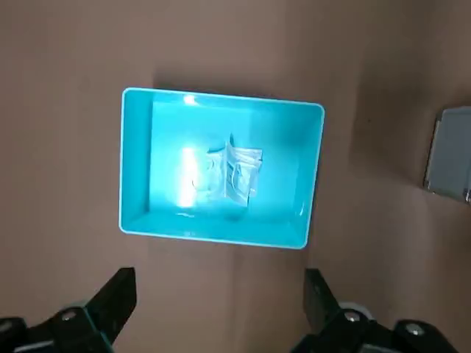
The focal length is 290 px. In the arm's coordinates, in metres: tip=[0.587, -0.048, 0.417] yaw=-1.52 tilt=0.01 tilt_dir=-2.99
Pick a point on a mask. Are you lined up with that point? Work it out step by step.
Mask: pixel (227, 172)
Going straight down, the gripper lands at: (235, 177)
Offset right in the image ≈ -0.015 m
Offset up in the image ≈ 0.011 m
Image right, in the arm's axes = (cos(yaw), sin(yaw)) = (cos(-1.52), sin(-1.52)) = (0.051, -0.999)
Image up, in the arm's axes = (-sin(yaw), cos(yaw)) = (0.999, 0.051)
Move = offset right × image right + offset up × image up = -0.015 × (0.051, -0.999) + 0.011 × (0.999, 0.051) = (0.010, 0.016) m
Target = tip + move = (0.587, -0.048) + (0.010, 0.016) = (0.597, -0.032) m
Distance to move = √(0.010² + 0.016²) = 0.019 m
Lined up (within 0.02 m)? 0.019 < 0.02, so yes
